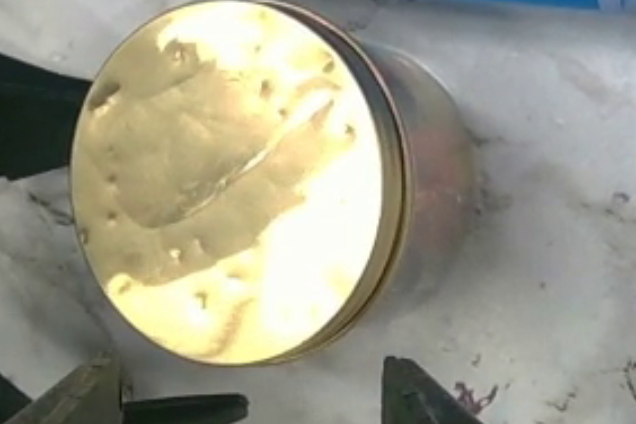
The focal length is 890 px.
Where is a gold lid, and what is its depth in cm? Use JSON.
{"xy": [237, 181], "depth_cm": 19.4}
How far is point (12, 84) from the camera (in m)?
0.240
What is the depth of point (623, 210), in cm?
22.0
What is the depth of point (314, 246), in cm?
18.7
